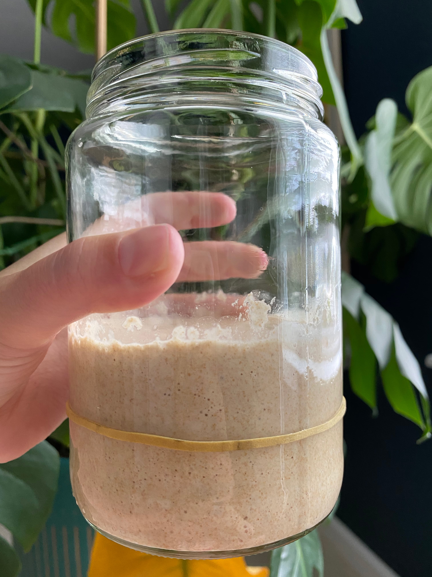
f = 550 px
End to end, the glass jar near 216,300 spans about 170 millimetres.
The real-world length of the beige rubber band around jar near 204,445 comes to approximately 76 millimetres.
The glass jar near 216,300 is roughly 87 millimetres across.
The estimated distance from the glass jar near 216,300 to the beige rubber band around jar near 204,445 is 47 millimetres.
